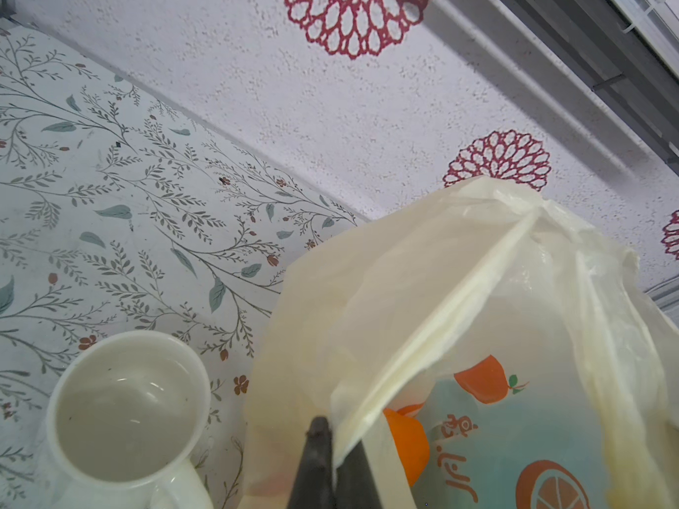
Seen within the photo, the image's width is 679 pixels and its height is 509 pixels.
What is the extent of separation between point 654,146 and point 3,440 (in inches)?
25.72

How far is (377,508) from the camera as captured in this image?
65 millimetres

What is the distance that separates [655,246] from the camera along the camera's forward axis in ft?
1.980

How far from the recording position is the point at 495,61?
17.32 inches

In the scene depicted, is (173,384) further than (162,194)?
No

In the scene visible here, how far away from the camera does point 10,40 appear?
390mm

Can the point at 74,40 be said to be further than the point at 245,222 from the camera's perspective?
Yes

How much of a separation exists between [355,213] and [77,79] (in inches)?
16.47

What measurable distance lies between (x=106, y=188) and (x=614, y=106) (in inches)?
22.18

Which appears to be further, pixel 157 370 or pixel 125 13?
pixel 125 13

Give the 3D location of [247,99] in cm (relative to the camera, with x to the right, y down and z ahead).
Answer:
(-14.1, -22.1, 50.0)

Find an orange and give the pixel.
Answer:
(407, 446)

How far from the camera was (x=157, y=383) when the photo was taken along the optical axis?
26.5 cm

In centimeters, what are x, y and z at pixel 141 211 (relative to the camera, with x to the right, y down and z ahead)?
(-21.3, -4.4, 35.7)

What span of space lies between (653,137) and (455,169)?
0.242 m

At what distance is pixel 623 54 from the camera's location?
0.998ft

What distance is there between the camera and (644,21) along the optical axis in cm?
36.3

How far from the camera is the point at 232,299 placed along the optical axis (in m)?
0.357
